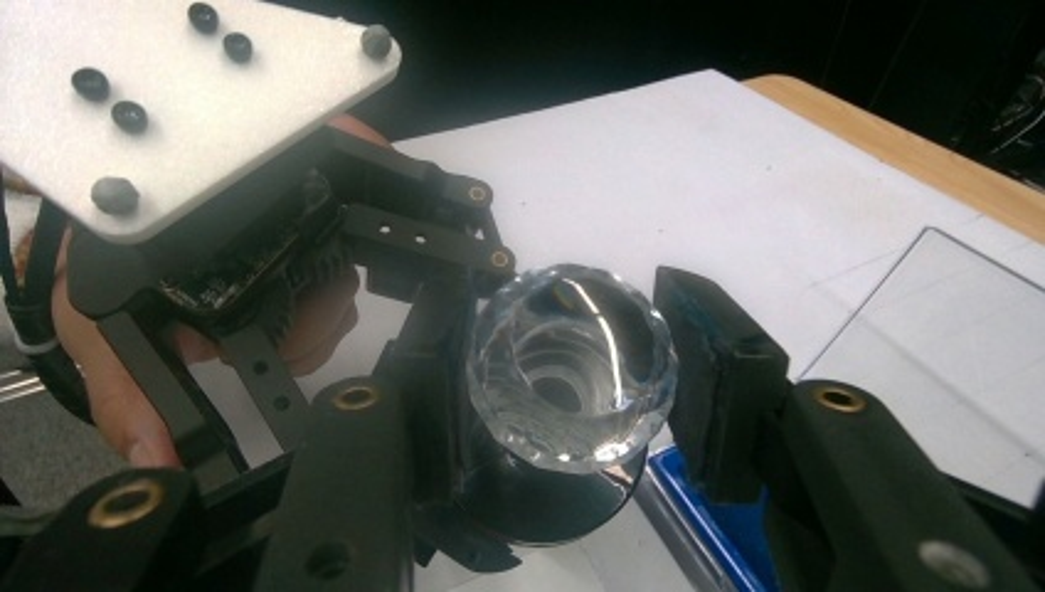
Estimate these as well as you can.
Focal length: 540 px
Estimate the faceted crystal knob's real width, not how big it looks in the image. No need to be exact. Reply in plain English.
Just about 3 cm.

